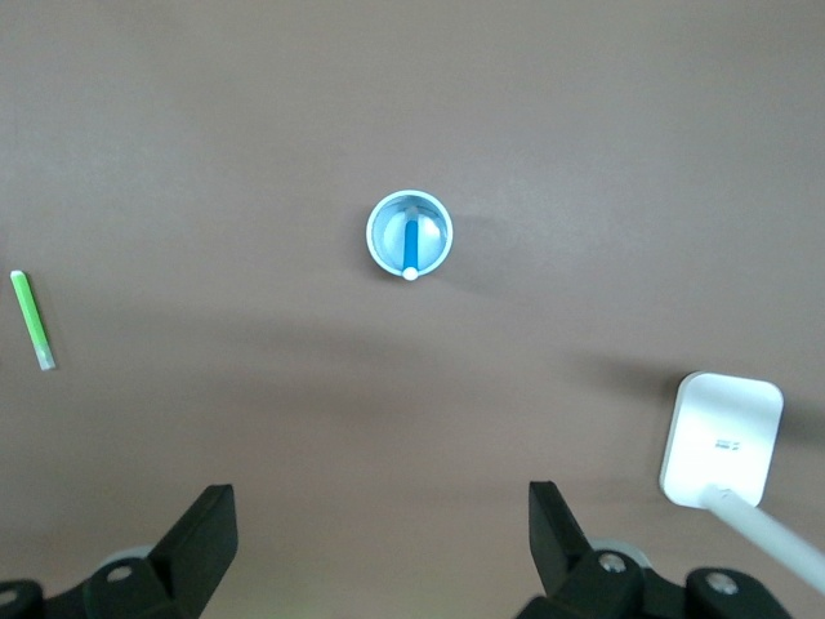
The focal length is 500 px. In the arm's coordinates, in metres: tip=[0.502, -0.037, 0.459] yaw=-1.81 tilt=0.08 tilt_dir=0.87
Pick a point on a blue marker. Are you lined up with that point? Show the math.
Blue marker: pixel (410, 228)
Where the gripper would land: (430, 329)
Gap right in the picture ≈ -0.019 m
Gap up in the picture ≈ 0.119 m
Picture right, in the arm's axes = (cos(yaw), sin(yaw)) = (cos(-1.81), sin(-1.81)) = (-0.237, -0.972)
Picture up, in the arm's axes = (-sin(yaw), cos(yaw)) = (0.972, -0.237)
Move = gap right × picture right + gap up × picture up = -0.019 × (-0.237, -0.972) + 0.119 × (0.972, -0.237) = (0.120, -0.010) m
Goal = tip + move = (0.502, -0.037) + (0.120, -0.010) = (0.622, -0.047) m
Length of the move = √(0.120² + (-0.010)²) = 0.120 m
Lined up (within 0.02 m)? 0.120 ≥ 0.02, so no
